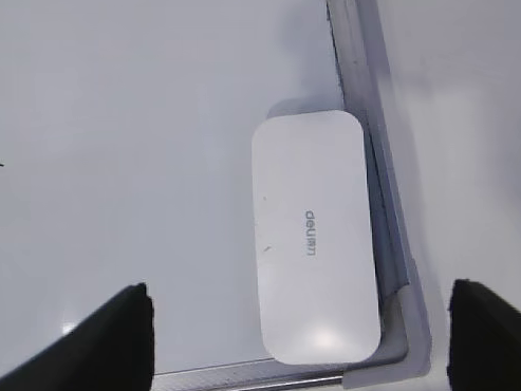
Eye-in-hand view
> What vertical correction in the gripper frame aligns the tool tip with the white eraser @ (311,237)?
Down by 5.3 centimeters.
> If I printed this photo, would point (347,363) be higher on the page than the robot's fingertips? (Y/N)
N.
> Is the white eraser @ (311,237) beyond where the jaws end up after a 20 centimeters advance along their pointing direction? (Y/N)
N.
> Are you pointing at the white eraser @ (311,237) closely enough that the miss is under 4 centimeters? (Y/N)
N.
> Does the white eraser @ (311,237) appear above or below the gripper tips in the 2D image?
Above.
